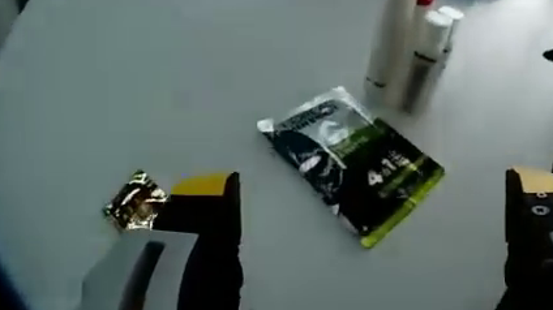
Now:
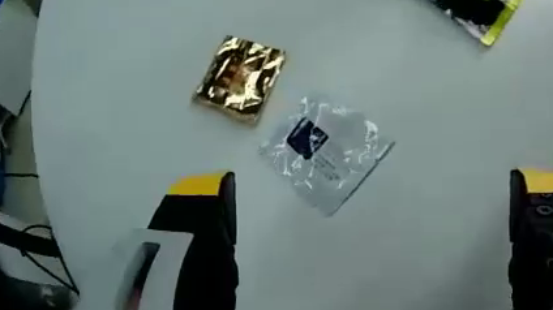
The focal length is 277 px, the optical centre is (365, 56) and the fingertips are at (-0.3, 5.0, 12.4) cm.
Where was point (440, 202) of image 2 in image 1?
out of view
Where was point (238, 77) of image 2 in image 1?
[139, 211]
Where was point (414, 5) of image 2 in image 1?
[303, 195]
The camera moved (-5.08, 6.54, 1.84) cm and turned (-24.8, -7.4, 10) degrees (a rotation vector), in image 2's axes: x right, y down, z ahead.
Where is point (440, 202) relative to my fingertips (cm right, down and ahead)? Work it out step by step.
Match in image 1: out of view, so can't triangulate
Depth ≈ 14.7 cm
Right of the camera ≈ 4.6 cm
Down from the camera ≈ 8.9 cm
From the fingertips = (right, down, depth) - fingertips = (4.6, 8.9, 14.7) - (-0.3, 5.0, 12.4) = (4.9, 3.9, 2.3) cm
Between the fingers? no
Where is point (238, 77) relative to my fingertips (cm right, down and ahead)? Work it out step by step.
Match in image 1: (139, 211)
Lens distortion: too large to triangulate
Depth ≈ 19.3 cm
Right of the camera ≈ -9.6 cm
Down from the camera ≈ 1.6 cm
From the fingertips = (right, down, depth) - fingertips = (-9.6, 1.6, 19.3) - (-0.3, 5.0, 12.4) = (-9.3, -3.4, 6.9) cm
Between the fingers? no
